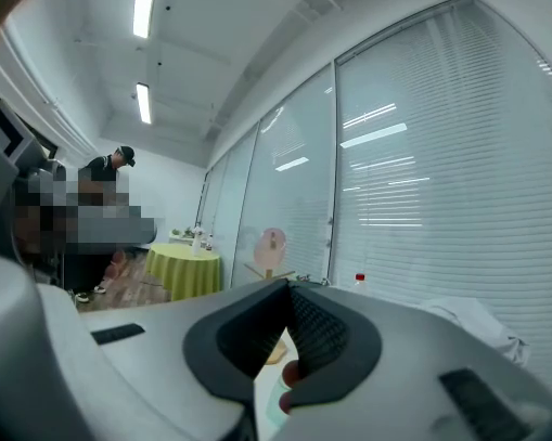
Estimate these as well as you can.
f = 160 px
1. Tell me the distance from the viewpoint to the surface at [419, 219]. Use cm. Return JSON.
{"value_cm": 44.1}
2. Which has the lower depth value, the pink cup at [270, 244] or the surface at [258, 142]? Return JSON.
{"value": "pink cup at [270, 244]"}
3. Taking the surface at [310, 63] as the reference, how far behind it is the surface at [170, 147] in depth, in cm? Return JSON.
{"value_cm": 243.5}
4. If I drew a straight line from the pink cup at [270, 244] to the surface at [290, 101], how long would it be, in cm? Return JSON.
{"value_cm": 140.0}
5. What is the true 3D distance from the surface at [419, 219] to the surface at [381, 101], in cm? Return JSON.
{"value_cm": 57.1}
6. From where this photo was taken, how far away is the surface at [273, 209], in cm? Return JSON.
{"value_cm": 115.4}
